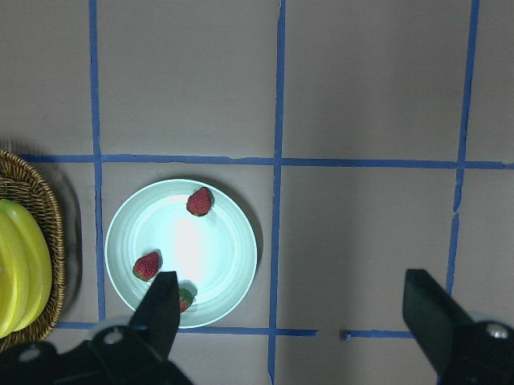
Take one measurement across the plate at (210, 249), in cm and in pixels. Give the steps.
True span ≈ 19.7 cm
Edge pixels: (110, 223), (252, 278)
Apparent span = √((252 − 110)² + (278 − 223)²) = 152 px
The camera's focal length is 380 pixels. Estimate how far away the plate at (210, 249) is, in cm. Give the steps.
Depth = focal length × true span / apparent span = 380 × 19.7 / 152 = 49.2 cm
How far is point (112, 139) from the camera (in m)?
0.492
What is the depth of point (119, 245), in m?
0.494
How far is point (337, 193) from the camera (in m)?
0.496
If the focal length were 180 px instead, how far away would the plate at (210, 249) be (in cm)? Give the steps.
Depth = focal length × true span / apparent span = 180 × 19.7 / 152 = 23.3 cm
